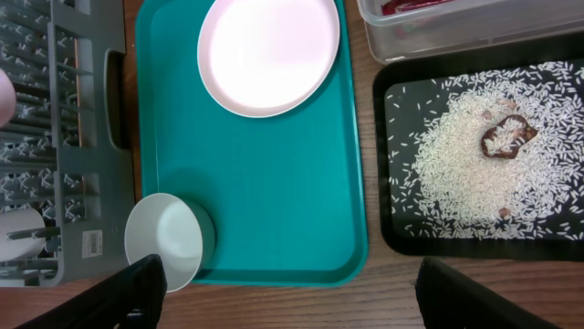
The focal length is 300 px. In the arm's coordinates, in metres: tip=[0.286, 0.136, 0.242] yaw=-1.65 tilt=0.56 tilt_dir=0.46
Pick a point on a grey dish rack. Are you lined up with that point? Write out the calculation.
Grey dish rack: at (66, 167)
Where the gripper would land: (358, 205)
Error right in the picture ≈ -0.340 m
Error up in the picture ≈ 0.040 m
Picture right, in the arm's axes = (cos(yaw), sin(yaw)) = (cos(-1.65), sin(-1.65)) = (-0.079, -0.997)
Picture up, in the arm's axes = (-sin(yaw), cos(yaw)) = (0.997, -0.079)
Move = error right · picture right + error up · picture up = -0.340 · (-0.079, -0.997) + 0.040 · (0.997, -0.079) = (0.067, 0.336) m
Goal = tip + move = (0.286, 0.136) + (0.067, 0.336) = (0.353, 0.472) m
Length of the move = √(0.067² + 0.336²) = 0.343 m
Lined up (within 0.02 m)? 0.343 ≥ 0.02, so no
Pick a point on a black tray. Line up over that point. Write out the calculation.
Black tray: at (558, 48)
Where the gripper would land: (358, 205)
Error right in the picture ≈ 0.182 m
Error up in the picture ≈ 0.148 m
Picture right, in the arm's axes = (cos(yaw), sin(yaw)) = (cos(-1.65), sin(-1.65)) = (-0.079, -0.997)
Picture up, in the arm's axes = (-sin(yaw), cos(yaw)) = (0.997, -0.079)
Move = error right · picture right + error up · picture up = 0.182 · (-0.079, -0.997) + 0.148 · (0.997, -0.079) = (0.133, -0.193) m
Goal = tip + move = (0.286, 0.136) + (0.133, -0.193) = (0.419, -0.057) m
Length of the move = √(0.133² + (-0.193)²) = 0.234 m
Lined up to begin with (within 0.02 m)? 0.234 ≥ 0.02, so no
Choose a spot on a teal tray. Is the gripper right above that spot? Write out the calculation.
Teal tray: at (268, 170)
Where the gripper would land: (358, 205)
Error right in the picture ≈ -0.110 m
Error up in the picture ≈ 0.037 m
Picture right, in the arm's axes = (cos(yaw), sin(yaw)) = (cos(-1.65), sin(-1.65)) = (-0.079, -0.997)
Picture up, in the arm's axes = (-sin(yaw), cos(yaw)) = (0.997, -0.079)
Move = error right · picture right + error up · picture up = -0.110 · (-0.079, -0.997) + 0.037 · (0.997, -0.079) = (0.046, 0.107) m
Goal = tip + move = (0.286, 0.136) + (0.046, 0.107) = (0.332, 0.243) m
Length of the move = √(0.046² + 0.107²) = 0.116 m
Lined up (within 0.02 m)? 0.116 ≥ 0.02, so no
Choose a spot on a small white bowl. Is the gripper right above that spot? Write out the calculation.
Small white bowl: at (169, 228)
Where the gripper would land: (358, 205)
Error right in the picture ≈ -0.258 m
Error up in the picture ≈ -0.042 m
Picture right, in the arm's axes = (cos(yaw), sin(yaw)) = (cos(-1.65), sin(-1.65)) = (-0.079, -0.997)
Picture up, in the arm's axes = (-sin(yaw), cos(yaw)) = (0.997, -0.079)
Move = error right · picture right + error up · picture up = -0.258 · (-0.079, -0.997) + (-0.042) · (0.997, -0.079) = (-0.021, 0.261) m
Goal = tip + move = (0.286, 0.136) + (-0.021, 0.261) = (0.265, 0.397) m
Length of the move = √((-0.021)² + 0.261²) = 0.262 m
Lined up (within 0.02 m)? 0.262 ≥ 0.02, so no
